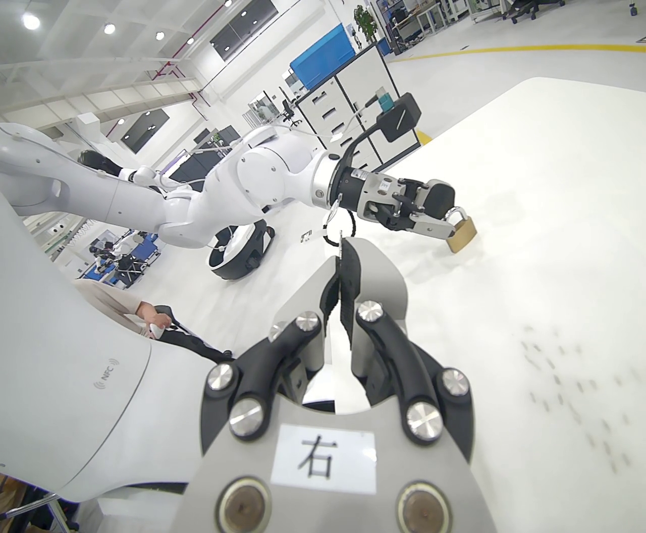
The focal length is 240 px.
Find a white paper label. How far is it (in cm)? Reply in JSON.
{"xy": [313, 458], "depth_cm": 5.2}
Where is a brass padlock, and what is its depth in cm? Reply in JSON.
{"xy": [465, 228], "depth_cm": 32.1}
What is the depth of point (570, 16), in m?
2.178
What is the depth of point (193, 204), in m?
0.432
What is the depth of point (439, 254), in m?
0.347
